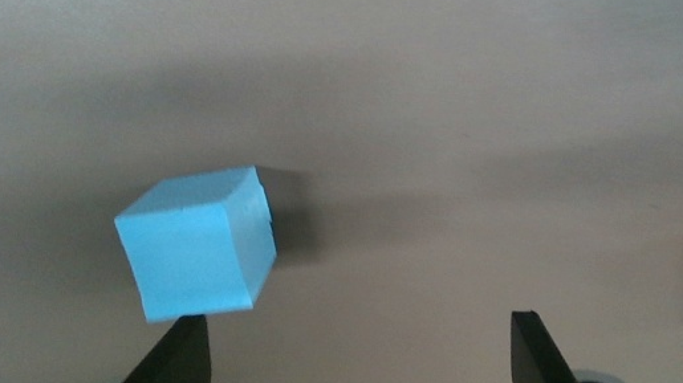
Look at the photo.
**how much to nudge the hand left or right for the small sky-blue matte foam cube at (198, 233)
Answer in cm. Say it as you would aloud.**
Left eight centimetres

**How far should I advance the hand so its fingertips are level with the small sky-blue matte foam cube at (198, 233), in cm? Say it as you would aloud.**
Nine centimetres

